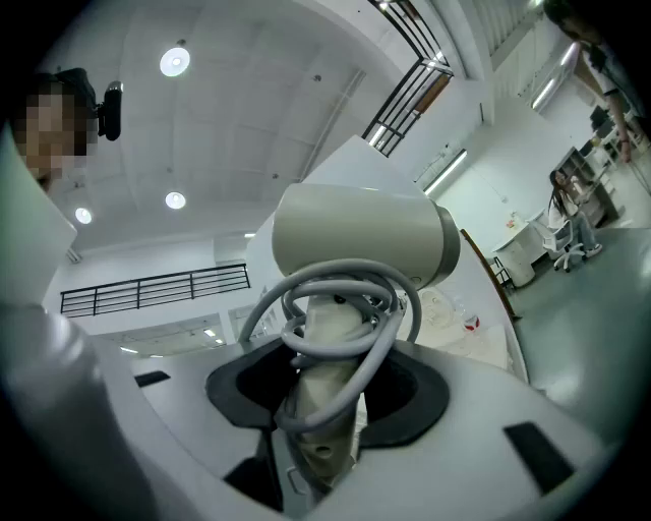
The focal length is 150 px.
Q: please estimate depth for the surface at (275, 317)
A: 1651 millimetres.
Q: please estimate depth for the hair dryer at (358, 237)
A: 97 millimetres.
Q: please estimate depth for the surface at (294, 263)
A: 101 millimetres.
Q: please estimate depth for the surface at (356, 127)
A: 4032 millimetres.
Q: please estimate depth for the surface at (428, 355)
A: 64 millimetres.
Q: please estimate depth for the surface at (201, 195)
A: 3865 millimetres.
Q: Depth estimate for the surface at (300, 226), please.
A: 97 millimetres.
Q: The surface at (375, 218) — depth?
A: 97 millimetres.
